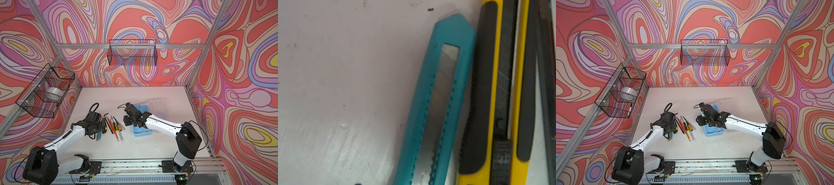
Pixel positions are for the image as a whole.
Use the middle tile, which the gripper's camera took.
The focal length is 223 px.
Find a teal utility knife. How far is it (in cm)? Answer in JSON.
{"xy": [427, 118], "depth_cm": 12.4}
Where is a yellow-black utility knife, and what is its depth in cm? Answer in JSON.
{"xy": [489, 83], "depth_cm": 12.0}
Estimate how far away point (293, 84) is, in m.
0.13
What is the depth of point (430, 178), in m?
0.13
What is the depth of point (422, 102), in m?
0.12
